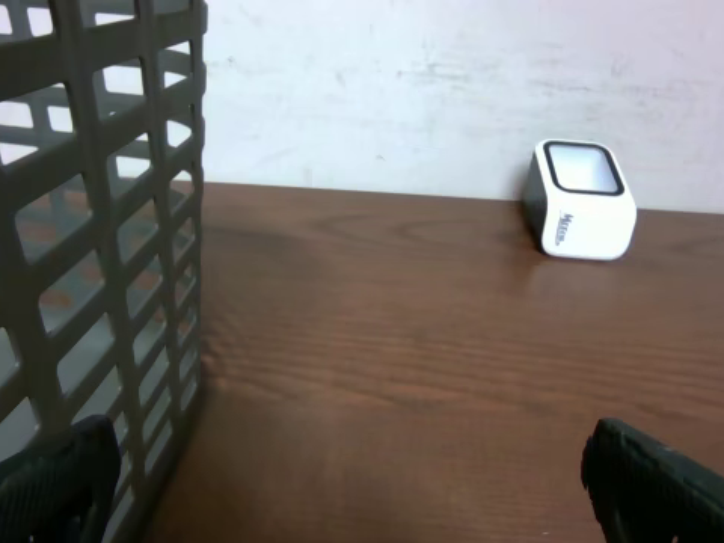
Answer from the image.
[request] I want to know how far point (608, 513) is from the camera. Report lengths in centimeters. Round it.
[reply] 8 cm.
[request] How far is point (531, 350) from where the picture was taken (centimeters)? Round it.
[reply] 38 cm.
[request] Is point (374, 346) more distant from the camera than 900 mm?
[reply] No.
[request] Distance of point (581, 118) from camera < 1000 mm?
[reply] Yes.
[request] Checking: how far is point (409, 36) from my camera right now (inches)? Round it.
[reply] 21 in.
